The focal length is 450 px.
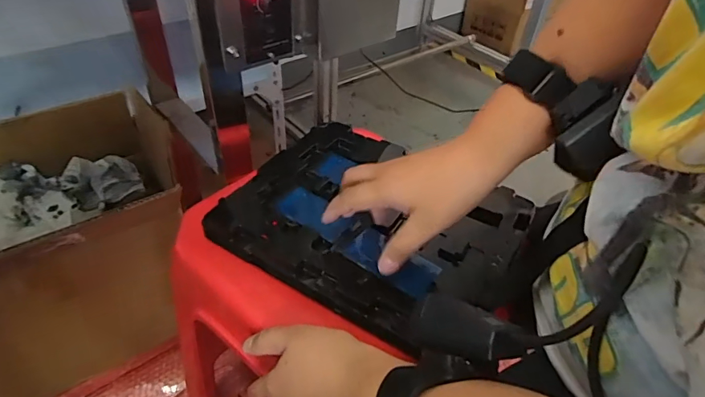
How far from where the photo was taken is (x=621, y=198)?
0.226 metres

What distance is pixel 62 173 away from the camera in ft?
2.694

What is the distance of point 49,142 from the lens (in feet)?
2.631

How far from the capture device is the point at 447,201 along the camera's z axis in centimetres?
33.3

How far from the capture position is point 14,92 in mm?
976

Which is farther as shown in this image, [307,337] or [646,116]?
[307,337]

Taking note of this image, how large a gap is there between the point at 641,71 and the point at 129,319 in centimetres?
81.0

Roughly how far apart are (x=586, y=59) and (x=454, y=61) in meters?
1.707

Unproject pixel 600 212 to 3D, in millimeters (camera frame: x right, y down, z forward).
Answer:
(129, 7, 234)

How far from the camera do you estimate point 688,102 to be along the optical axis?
7.07 inches

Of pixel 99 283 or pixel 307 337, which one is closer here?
pixel 307 337

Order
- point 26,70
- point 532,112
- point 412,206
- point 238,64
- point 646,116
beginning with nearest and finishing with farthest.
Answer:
point 646,116
point 532,112
point 412,206
point 238,64
point 26,70

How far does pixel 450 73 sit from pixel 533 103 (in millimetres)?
1665

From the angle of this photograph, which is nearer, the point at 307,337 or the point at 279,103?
the point at 307,337

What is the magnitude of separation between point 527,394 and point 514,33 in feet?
6.450

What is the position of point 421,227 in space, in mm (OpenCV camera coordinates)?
(53, 22, 344)

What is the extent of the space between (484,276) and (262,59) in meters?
0.332

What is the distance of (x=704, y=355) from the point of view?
0.572ft

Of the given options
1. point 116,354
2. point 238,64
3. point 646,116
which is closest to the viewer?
point 646,116

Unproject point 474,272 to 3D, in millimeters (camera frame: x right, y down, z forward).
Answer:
(113, 69, 419)

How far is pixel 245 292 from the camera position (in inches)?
16.31

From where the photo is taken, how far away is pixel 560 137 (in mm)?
287

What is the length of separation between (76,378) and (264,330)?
1.902 ft
